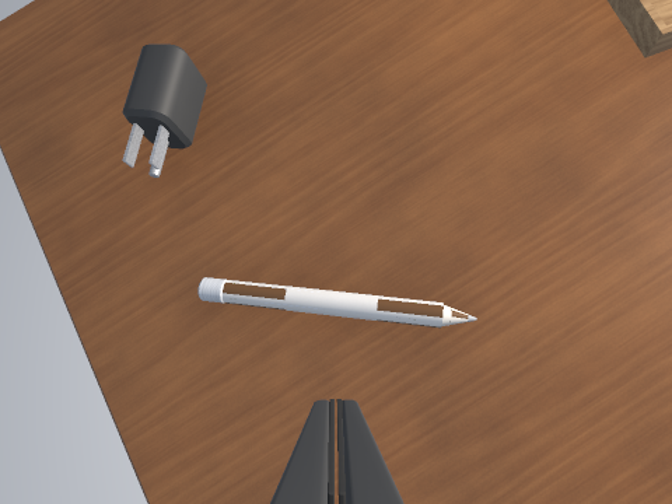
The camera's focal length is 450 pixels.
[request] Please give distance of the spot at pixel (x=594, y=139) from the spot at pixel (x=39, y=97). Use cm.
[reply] Around 27.8 centimetres.
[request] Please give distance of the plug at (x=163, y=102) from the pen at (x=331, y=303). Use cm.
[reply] Around 11.2 centimetres.
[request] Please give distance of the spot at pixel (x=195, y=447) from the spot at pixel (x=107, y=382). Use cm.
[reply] Around 5.0 centimetres.
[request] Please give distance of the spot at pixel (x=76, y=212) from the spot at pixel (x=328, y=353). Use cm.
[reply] Around 14.3 centimetres.
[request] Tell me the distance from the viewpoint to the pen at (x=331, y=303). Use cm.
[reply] Around 18.2 centimetres.
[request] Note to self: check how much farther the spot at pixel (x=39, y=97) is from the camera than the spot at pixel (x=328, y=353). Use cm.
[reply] Around 5.8 centimetres.
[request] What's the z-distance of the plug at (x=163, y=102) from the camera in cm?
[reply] Around 19.4 centimetres.
